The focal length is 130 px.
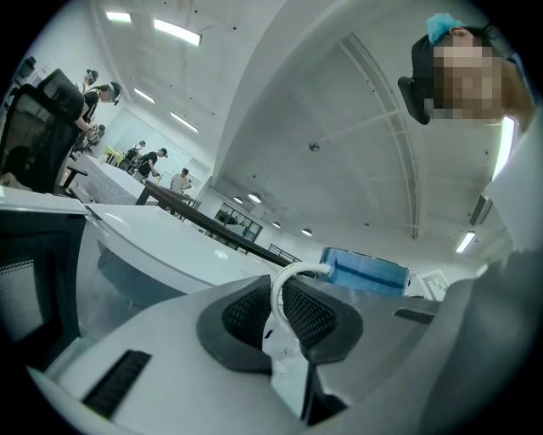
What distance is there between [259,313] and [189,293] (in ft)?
0.366

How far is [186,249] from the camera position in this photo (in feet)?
0.637

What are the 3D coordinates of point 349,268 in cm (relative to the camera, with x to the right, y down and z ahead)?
(6.5, 4.7, 9.4)

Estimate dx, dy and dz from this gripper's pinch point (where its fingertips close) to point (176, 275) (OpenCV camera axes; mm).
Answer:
(-127, 24, 17)

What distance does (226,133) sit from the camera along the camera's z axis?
1.648 meters

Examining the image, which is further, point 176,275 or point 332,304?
point 176,275

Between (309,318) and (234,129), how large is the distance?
1919 millimetres

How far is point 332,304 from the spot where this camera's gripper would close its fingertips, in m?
0.057

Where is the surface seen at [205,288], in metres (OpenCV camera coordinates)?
(-0.088, 0.100, 0.144)

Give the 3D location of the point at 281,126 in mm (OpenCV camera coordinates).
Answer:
(199, -1861, 2421)

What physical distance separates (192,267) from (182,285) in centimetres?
2.8

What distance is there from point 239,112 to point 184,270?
1.594 m

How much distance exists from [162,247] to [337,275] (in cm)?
21.5

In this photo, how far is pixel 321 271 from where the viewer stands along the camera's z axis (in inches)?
3.83

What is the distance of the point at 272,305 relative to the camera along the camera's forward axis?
0.311 feet

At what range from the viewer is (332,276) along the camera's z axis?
0.096 meters

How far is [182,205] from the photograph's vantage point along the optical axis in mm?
720

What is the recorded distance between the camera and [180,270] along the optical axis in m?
0.129

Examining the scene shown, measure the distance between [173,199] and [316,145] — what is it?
2.171m

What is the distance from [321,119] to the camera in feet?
6.296

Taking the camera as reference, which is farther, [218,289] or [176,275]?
[176,275]

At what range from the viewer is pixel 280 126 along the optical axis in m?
2.430

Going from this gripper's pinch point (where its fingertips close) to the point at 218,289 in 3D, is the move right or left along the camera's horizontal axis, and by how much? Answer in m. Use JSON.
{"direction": "left", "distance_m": 0.043}
